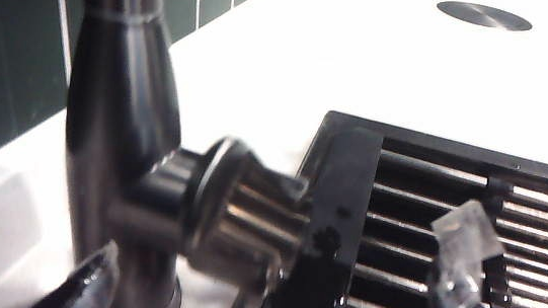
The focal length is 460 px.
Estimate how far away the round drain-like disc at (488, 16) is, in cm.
79.8
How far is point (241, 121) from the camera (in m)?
0.382
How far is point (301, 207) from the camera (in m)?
0.156
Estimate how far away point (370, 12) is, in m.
0.751
